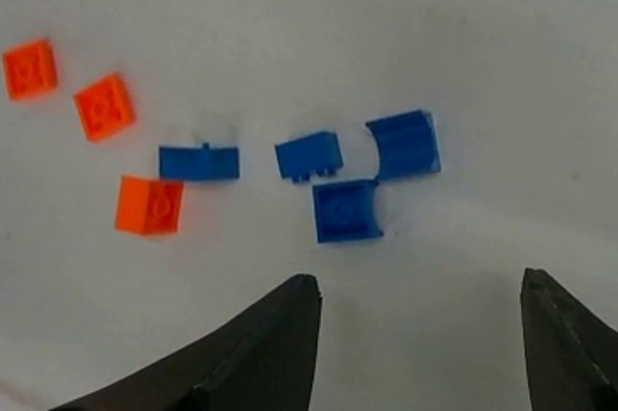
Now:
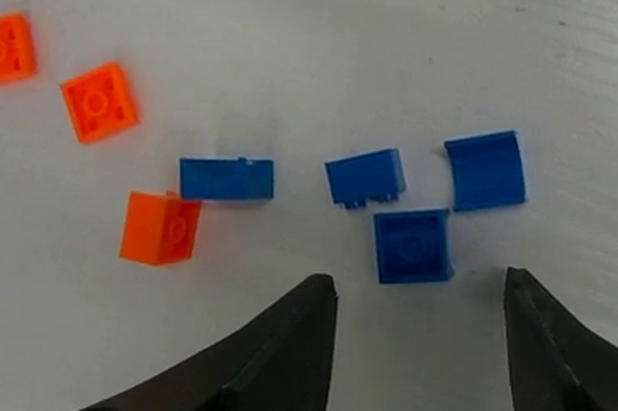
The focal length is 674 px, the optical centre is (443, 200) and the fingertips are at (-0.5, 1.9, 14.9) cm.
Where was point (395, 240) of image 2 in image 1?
[329, 206]
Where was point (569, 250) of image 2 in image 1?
[477, 211]
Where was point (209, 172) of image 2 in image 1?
[184, 158]
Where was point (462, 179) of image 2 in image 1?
[385, 154]
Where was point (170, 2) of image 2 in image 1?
[156, 22]
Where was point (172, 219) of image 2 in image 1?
[156, 197]
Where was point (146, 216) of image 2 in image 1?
[134, 195]
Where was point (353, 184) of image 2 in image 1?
[297, 162]
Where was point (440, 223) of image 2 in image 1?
[365, 191]
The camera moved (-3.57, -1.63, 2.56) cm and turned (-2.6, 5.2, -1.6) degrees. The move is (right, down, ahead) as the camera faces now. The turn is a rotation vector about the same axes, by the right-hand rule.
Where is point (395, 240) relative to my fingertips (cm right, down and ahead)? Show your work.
In image 1: (329, 206)
Lens distortion: small
Corrected for the turn = (329, 206) rotated by (2.6, -5.2, 1.6) degrees = (265, 171)
Shift in x = 265 − 395 = -130 px
Pixels from centre = 265 − 443 = -178 px
Depth = (focal length × move right − pixels from centre × move ahead) / shift = (674 × (-3.57) − (-178) × 2.56) / (-130) = (-2406.18 − (-455.68)) / (-130) = -1950.5 / (-130) = 15.0 cm
Right of the camera = (x − centre x) × depth / focal length = (395 − 443) × 15.0 / 674 = -1.1 cm
Down from the camera = (y − centre y) × depth / focal length = (240 − 200) × 15.0 / 674 = 0.9 cm
From the fingertips = (right, down, depth) − fingertips = (-1.1, 0.9, 15.0) − (-0.5, 1.9, 14.9) = (-0.6, -1.0, 0.1) cm
Is that point where the fingertips would close? maybe
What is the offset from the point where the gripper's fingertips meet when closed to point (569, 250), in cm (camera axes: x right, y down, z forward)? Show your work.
In image 1: (477, 211)
Lens distortion: small
Corrected for the turn = (477, 211) rotated by (2.6, -5.2, 1.6) degrees = (416, 180)
Shift in x = 416 − 569 = -153 px
Pixels from centre = 416 − 443 = -27 px
Depth = (focal length × move right − pixels from centre × move ahead) / shift = (674 × (-3.57) − (-27) × 2.56) / (-153) = (-2406.18 − (-69.12)) / (-153) = -2337.06 / (-153) = 15.3 cm
Right of the camera = (x − centre x) × depth / focal length = (569 − 443) × 15.3 / 674 = 2.9 cm
Down from the camera = (y − centre y) × depth / focal length = (250 − 200) × 15.3 / 674 = 1.1 cm
From the fingertips = (right, down, depth) − fingertips = (2.9, 1.1, 15.3) − (-0.5, 1.9, 14.9) = (3.4, -0.8, 0.4) cm
Is that point where the fingertips would close? maybe
